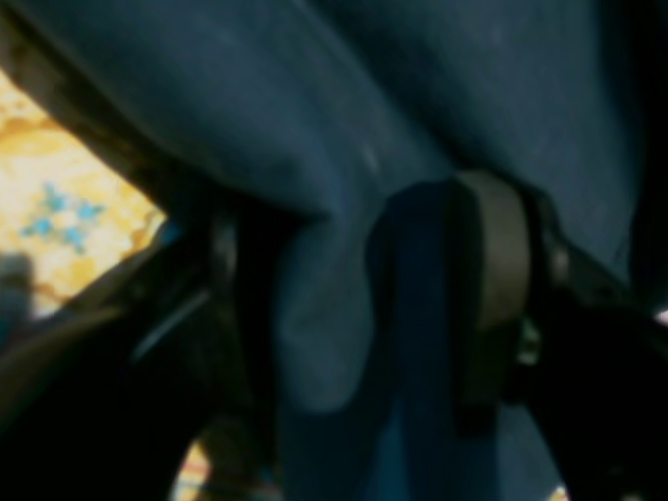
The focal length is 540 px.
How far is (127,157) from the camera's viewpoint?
0.293ft

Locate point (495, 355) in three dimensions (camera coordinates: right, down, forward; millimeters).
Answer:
(27, 17, 87)

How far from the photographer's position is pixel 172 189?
0.297 ft

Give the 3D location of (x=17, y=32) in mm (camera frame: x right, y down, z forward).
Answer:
(-44, -30, 79)

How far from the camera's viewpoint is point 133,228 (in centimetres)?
9.1

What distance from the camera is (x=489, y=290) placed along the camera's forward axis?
8.3 centimetres

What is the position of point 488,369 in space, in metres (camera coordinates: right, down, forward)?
(0.026, 0.020, 0.089)

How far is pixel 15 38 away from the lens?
0.261 ft

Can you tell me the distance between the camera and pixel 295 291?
9.1 centimetres

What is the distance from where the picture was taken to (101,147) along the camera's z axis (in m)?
0.09

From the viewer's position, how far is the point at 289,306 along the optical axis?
90 mm

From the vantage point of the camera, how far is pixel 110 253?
0.300 feet
